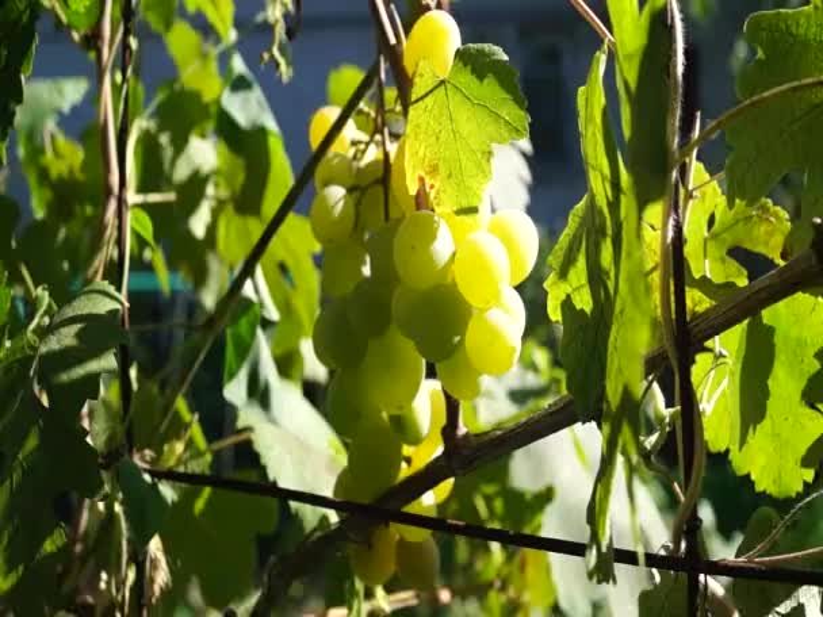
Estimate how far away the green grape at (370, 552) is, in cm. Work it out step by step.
Edges: (379, 525), (379, 585)
Actual span ≈ 2.8 cm
Span in pixels = 585 - 525 = 60 px
Focal length ≈ 1150 px
Depth = focal length · actual span / span in pixels = 1150 · 2.8 / 60 = 53.7 cm
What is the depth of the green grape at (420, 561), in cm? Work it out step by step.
Edges: (429, 537), (429, 591)
Actual span ≈ 2.5 cm
Span in pixels = 591 - 537 = 54 px
Depth = focal length · actual span / span in pixels = 1150 · 2.5 / 54 = 53.2 cm
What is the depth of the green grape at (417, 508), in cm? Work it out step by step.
Edges: (390, 524), (434, 496)
Actual span ≈ 2.4 cm
Span in pixels = √((434 - 390)² + (524 - 496)²) = 52 px
Depth = focal length · actual span / span in pixels = 1150 · 2.4 / 52 = 53.1 cm
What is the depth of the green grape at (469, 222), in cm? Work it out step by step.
Edges: (442, 217), (490, 196)
Actual span ≈ 2.1 cm
Span in pixels = √((490 - 442)² + (217 - 196)²) = 52 px
Depth = focal length · actual span / span in pixels = 1150 · 2.1 / 52 = 46.4 cm
